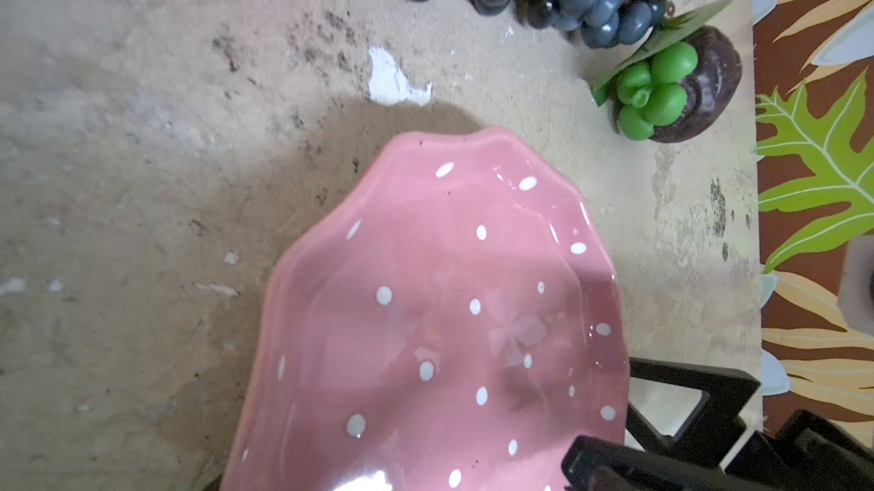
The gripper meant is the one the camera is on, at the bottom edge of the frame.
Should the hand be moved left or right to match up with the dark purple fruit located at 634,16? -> My answer: right.
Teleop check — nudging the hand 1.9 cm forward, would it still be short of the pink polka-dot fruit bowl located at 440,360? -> Yes
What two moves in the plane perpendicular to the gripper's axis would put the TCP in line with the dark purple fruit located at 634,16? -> You'd move 115 mm right and 129 mm up.
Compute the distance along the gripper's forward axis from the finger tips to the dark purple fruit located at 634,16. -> Roughly 163 mm ahead of the tips.
